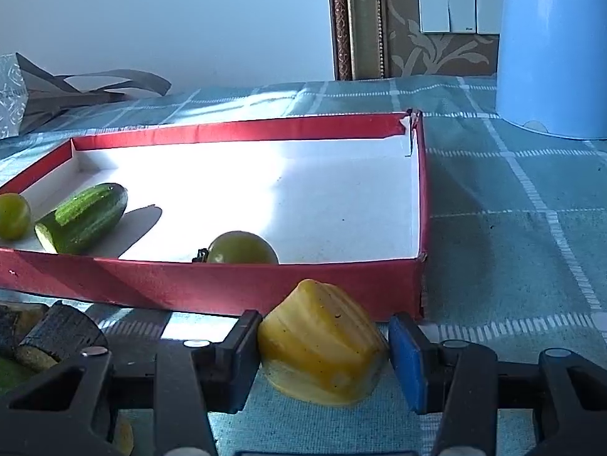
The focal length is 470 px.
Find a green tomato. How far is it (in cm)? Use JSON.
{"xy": [7, 211], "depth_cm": 28.4}
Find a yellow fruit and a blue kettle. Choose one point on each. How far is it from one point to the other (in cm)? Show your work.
Yellow fruit: at (321, 345), depth ≈ 12.2 cm
Blue kettle: at (572, 67), depth ≈ 37.7 cm
Offset in the image plane ≈ 28.3 cm
Depth offset = 37.7 - 12.2 = 25.5 cm
Straight-line distance = √(offset in the image plane² + depth offset²) = √(28.3² + 25.5²) = 38.1 cm
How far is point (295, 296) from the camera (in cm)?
13.4
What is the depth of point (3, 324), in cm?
17.2
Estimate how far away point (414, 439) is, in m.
0.152
